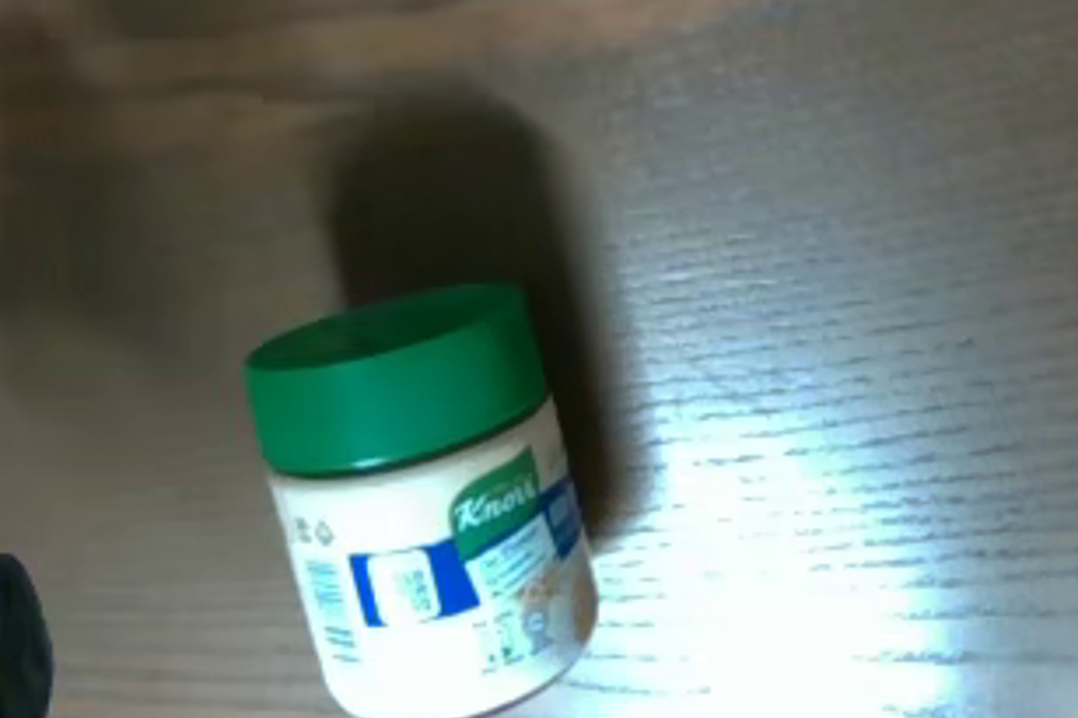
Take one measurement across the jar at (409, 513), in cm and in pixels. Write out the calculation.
True span: about 6.0 cm
Edge pixels: (290, 545), (564, 473)
Span in pixels = sqrt((564 - 290)^2 + (545 - 473)^2) = 283 px
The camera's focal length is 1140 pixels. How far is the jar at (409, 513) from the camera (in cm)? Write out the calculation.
Distance from the camera = focal length * true span / span in pixels = 1140 * 6.0 / 283 = 24.2 cm
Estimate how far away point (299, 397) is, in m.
0.24
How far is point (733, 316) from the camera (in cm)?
27.1
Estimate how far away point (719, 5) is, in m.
0.26
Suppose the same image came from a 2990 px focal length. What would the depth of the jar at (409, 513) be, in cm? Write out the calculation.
Distance from the camera = focal length * true span / span in pixels = 2990 * 6.0 / 283 = 63.4 cm
